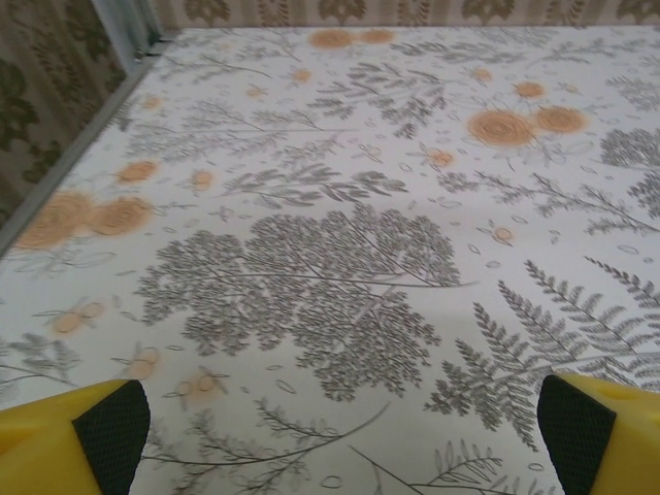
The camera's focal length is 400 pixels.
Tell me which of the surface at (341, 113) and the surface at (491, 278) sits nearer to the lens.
surface at (491, 278)
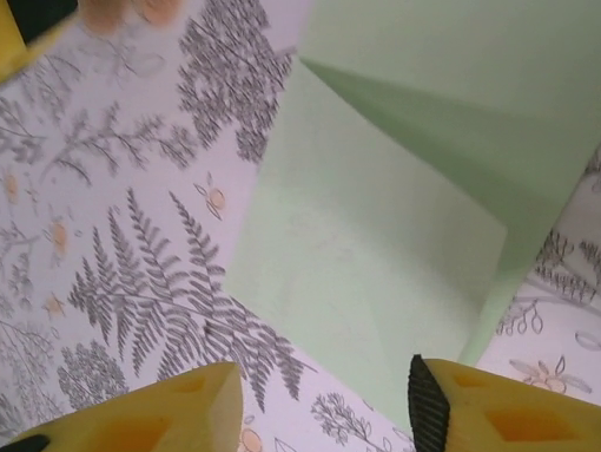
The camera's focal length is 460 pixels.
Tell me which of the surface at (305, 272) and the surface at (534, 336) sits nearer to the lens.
surface at (534, 336)
